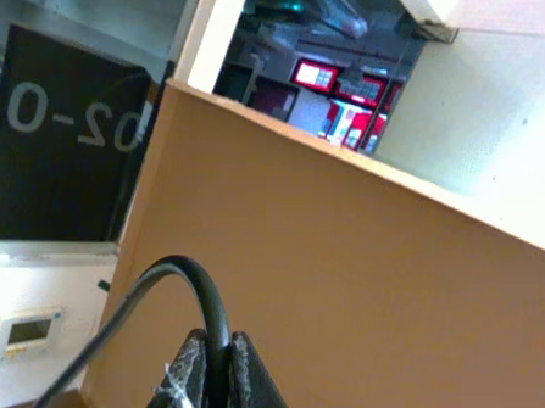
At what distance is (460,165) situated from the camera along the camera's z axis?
1.486 m

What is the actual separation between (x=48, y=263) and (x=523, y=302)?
2.528 feet

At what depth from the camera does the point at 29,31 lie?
1.966 ft

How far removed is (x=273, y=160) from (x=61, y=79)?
41.0 cm

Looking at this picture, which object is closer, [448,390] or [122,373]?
[448,390]

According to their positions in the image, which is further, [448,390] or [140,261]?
[140,261]

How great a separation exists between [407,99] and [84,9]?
1298 millimetres

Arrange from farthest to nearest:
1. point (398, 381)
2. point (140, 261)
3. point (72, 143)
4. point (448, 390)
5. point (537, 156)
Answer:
point (537, 156) → point (140, 261) → point (72, 143) → point (398, 381) → point (448, 390)

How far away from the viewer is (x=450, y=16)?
152.0 cm

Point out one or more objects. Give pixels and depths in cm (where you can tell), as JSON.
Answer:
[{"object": "black cable", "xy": [198, 279]}, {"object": "tan partition", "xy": [387, 305], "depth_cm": 51.9}]

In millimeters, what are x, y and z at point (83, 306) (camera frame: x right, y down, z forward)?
(-428, 233, 849)

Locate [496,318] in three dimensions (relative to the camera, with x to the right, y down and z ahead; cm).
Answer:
(23.8, 12.3, 45.4)

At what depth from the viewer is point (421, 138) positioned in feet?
5.176

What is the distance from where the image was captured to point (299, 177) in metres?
0.597

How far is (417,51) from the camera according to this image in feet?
5.294

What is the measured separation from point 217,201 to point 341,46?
3391 mm

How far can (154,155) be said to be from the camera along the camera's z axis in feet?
2.660

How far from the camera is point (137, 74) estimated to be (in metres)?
0.771
